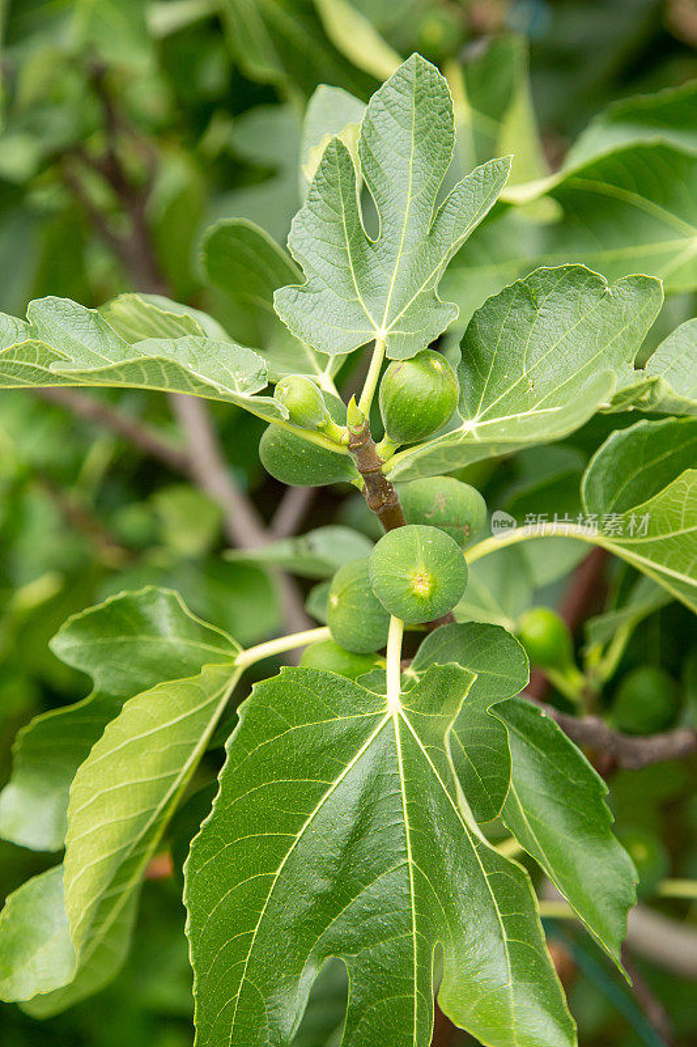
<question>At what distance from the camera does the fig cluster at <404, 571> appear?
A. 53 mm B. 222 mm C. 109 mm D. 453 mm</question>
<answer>D</answer>
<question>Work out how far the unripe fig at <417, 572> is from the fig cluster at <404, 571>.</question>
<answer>4 mm</answer>
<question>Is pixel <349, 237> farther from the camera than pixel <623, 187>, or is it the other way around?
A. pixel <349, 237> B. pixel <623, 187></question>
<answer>B</answer>
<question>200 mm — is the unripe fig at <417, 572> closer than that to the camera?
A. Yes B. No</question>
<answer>B</answer>
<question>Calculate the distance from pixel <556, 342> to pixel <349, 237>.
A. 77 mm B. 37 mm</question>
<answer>A</answer>
